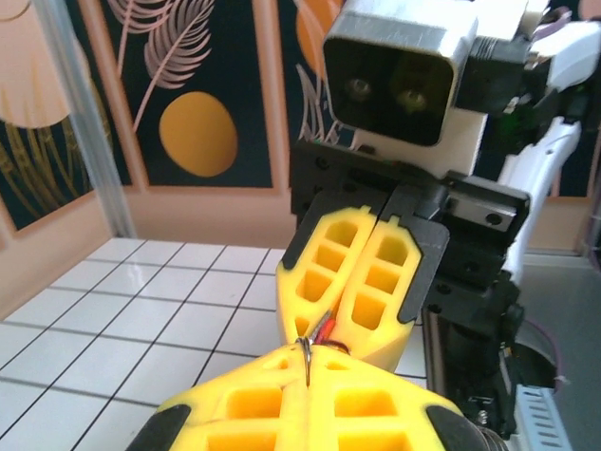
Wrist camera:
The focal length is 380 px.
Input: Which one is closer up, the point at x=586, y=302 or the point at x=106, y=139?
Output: It looks like the point at x=586, y=302 is nearer.
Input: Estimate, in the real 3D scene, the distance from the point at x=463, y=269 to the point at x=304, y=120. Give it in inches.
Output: I'd say 24.0 inches.
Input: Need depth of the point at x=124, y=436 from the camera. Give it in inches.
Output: I'd say 17.2 inches.
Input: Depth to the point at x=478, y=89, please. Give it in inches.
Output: Looks like 4.5 inches.
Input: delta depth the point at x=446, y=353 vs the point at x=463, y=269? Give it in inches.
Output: It's 12.3 inches deeper.
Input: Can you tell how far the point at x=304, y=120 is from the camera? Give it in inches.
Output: The camera is 28.7 inches from the point at x=304, y=120.
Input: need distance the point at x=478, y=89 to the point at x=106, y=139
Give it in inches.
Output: Roughly 35.3 inches in a straight line.
